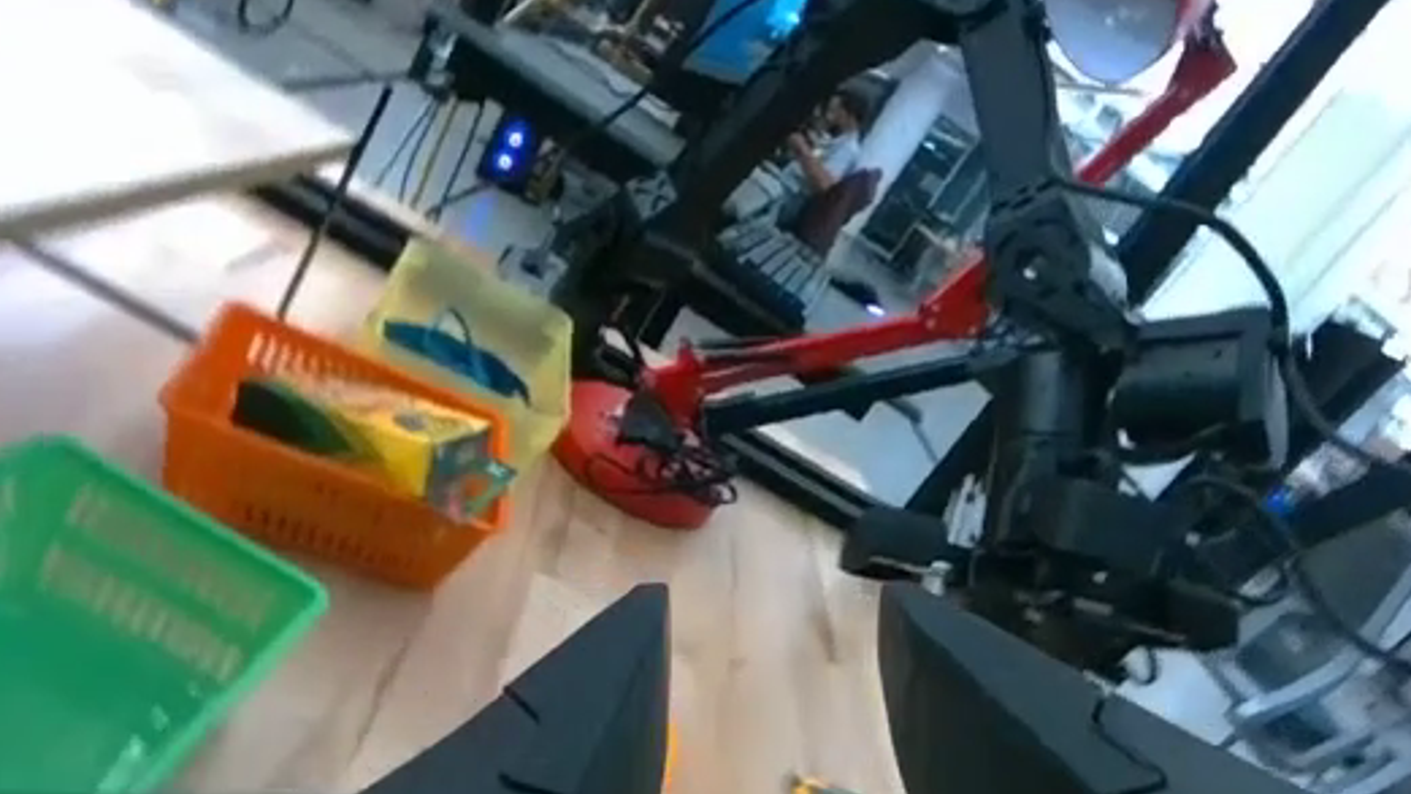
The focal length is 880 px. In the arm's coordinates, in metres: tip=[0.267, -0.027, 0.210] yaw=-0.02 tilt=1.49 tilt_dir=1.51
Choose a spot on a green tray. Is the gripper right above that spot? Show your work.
Green tray: at (58, 619)
Spot straight below the gripper: below the picture
Offset right in the picture ≈ -0.144 m
Offset up in the picture ≈ 0.160 m
Picture right, in the arm's axes = (cos(yaw), sin(yaw)) = (cos(-0.02), sin(-0.02)) = (1.000, -0.020)
Picture up, in the arm's axes = (-sin(yaw), cos(yaw)) = (0.020, 1.000)
Move = offset right × picture right + offset up × picture up = -0.144 × (1.000, -0.020) + 0.160 × (0.020, 1.000) = (-0.141, 0.163) m
New position = tip + move = (0.267, -0.027) + (-0.141, 0.163) = (0.126, 0.136) m
Distance to move = √((-0.141)² + 0.163²) = 0.216 m
Lined up (within 0.02 m)? 0.216 ≥ 0.02, so no
